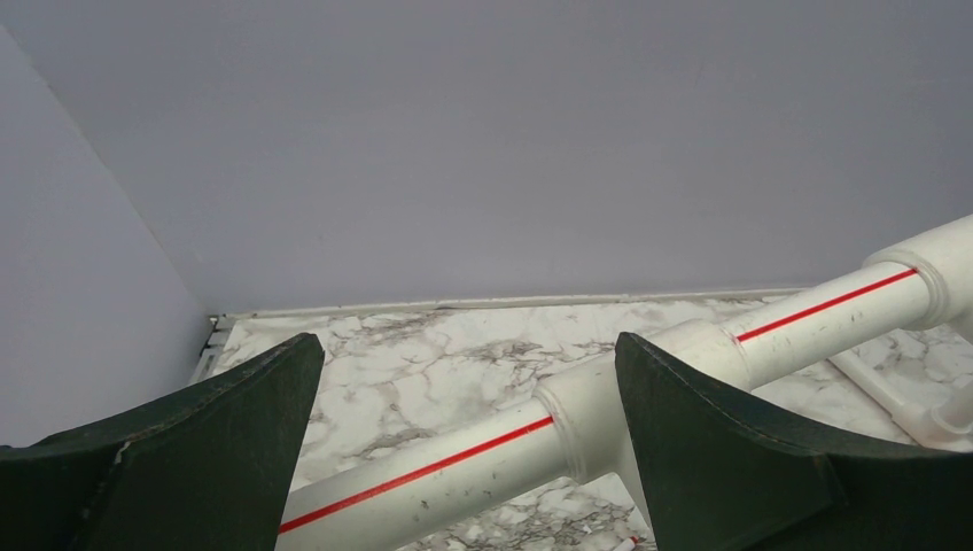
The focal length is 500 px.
Left or right: which way must the jaws travel to line up with the white pipe at pixel (383, 504)? left
Tell me the distance from the viewpoint to the white pipe at pixel (383, 504). Measure in centimeters. Number only. 12.2
